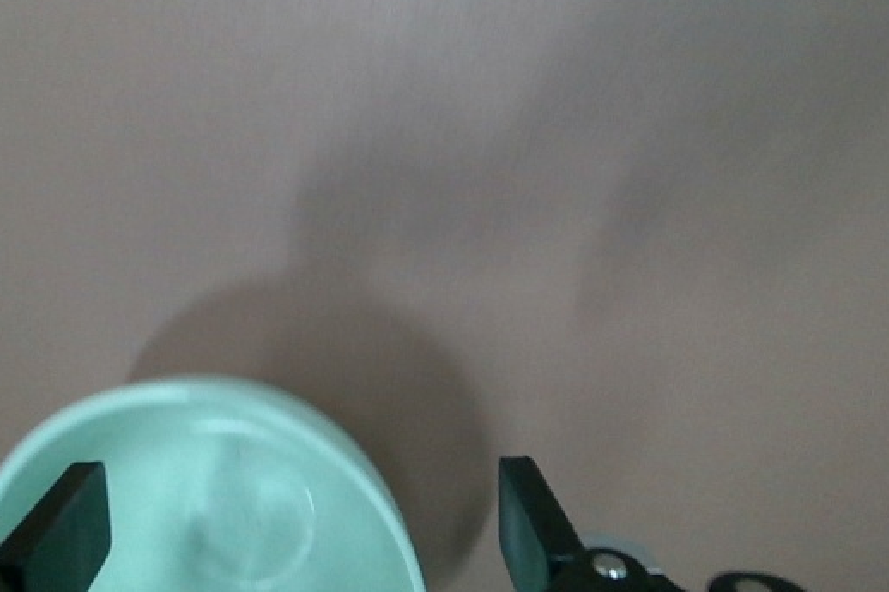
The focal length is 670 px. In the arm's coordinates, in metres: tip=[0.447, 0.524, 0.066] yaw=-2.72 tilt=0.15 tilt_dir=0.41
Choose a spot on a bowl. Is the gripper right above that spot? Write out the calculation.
Bowl: pixel (210, 532)
Going straight down, the gripper lands at: (322, 428)
Gap right in the picture ≈ -0.046 m
Gap up in the picture ≈ -0.054 m
Picture right, in the arm's axes = (cos(yaw), sin(yaw)) = (cos(-2.72), sin(-2.72)) = (-0.912, -0.409)
Picture up, in the arm's axes = (-sin(yaw), cos(yaw)) = (0.409, -0.912)
Move = gap right * picture right + gap up * picture up = -0.046 * (-0.912, -0.409) + (-0.054) * (0.409, -0.912) = (0.020, 0.068) m
Target = tip + move = (0.447, 0.524) + (0.020, 0.068) = (0.467, 0.592) m
Length of the move = sqrt(0.020^2 + 0.068^2) = 0.071 m
Lined up (within 0.02 m)? 0.071 >= 0.02, so no
